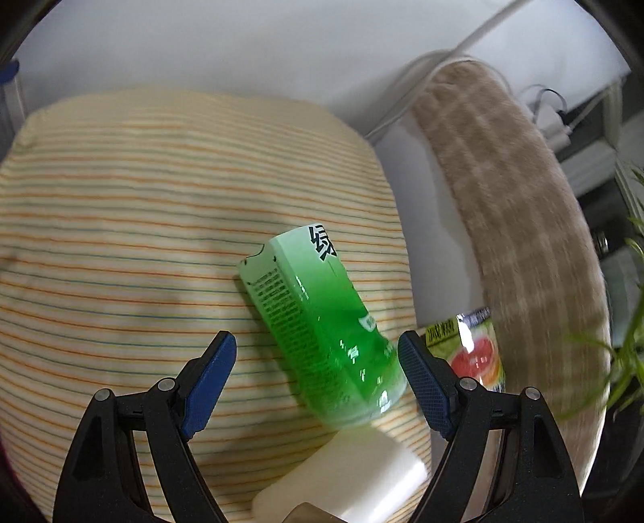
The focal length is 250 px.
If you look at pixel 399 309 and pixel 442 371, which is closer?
pixel 442 371

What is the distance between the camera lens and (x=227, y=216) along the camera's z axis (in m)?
0.175

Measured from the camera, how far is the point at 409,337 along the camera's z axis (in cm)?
10.3

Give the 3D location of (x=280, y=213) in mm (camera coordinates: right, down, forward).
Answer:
(-30, -44, 197)

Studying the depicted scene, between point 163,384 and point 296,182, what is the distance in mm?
191

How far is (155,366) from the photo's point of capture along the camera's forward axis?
0.400 ft

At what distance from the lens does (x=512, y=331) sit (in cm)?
17.6

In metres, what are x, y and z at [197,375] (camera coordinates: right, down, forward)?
(-0.044, 0.040, 0.077)

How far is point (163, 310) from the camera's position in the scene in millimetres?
135

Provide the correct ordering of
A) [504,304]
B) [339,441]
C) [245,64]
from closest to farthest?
[339,441], [504,304], [245,64]

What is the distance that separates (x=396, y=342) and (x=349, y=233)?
0.363 feet

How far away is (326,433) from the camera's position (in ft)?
0.514

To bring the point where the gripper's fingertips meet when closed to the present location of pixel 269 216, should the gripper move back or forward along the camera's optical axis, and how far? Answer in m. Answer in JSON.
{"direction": "forward", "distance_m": 0.063}

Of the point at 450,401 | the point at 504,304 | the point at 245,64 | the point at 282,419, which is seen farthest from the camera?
the point at 245,64

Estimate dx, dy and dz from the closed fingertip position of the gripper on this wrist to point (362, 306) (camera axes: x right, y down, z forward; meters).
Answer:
(0.025, -0.014, 0.010)

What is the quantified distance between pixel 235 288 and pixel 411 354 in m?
0.120

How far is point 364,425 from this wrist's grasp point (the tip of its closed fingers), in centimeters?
6.9

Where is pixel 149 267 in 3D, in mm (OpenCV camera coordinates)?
(-111, 0, 138)

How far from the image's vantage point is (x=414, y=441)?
0.615 feet

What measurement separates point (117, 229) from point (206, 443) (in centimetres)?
15.7

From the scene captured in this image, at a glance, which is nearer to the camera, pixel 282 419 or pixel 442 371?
pixel 442 371

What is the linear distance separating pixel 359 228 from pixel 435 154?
0.499 feet

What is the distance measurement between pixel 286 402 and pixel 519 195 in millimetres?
271

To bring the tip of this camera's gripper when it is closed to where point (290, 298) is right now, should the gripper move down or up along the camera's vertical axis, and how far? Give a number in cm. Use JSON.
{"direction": "up", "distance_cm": 2.0}

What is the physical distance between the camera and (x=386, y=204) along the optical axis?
0.264 metres

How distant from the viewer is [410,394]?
7.87 inches
